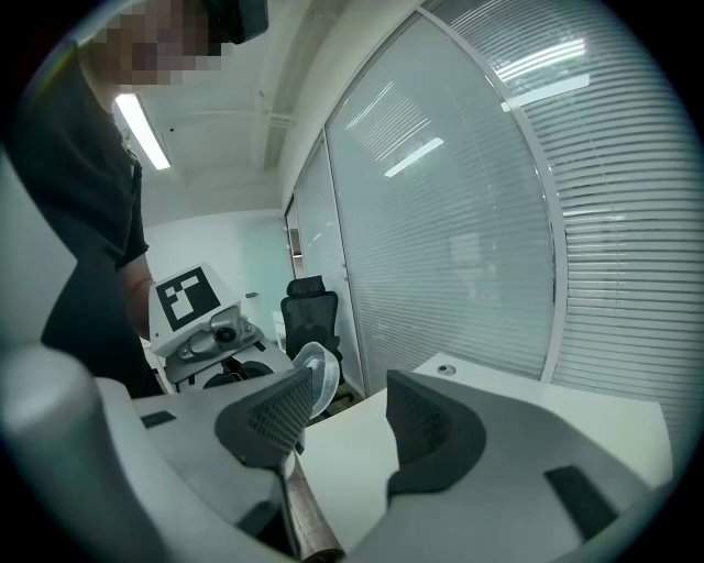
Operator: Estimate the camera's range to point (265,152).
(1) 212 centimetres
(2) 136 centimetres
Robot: (1) 212 centimetres
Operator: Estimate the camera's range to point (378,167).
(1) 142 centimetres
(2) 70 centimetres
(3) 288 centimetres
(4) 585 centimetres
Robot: (2) 70 centimetres
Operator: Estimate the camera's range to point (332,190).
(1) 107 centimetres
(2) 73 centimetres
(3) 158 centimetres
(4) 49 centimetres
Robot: (1) 107 centimetres
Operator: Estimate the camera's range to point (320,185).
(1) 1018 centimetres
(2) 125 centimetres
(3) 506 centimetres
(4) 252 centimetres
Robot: (2) 125 centimetres
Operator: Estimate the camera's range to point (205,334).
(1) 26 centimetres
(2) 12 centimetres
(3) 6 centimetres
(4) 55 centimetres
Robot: (2) 12 centimetres
